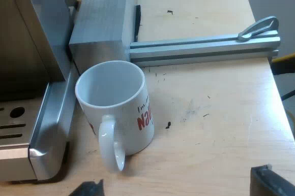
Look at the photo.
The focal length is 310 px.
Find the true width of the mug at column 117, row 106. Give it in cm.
7.6 centimeters
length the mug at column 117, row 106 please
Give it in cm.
12.1 centimeters
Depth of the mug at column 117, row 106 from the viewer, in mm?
339 millimeters
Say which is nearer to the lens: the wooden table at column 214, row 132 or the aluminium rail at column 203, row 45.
the wooden table
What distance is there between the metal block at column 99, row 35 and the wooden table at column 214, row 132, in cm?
21.5 centimeters
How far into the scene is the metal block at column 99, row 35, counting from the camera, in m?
0.450 meters
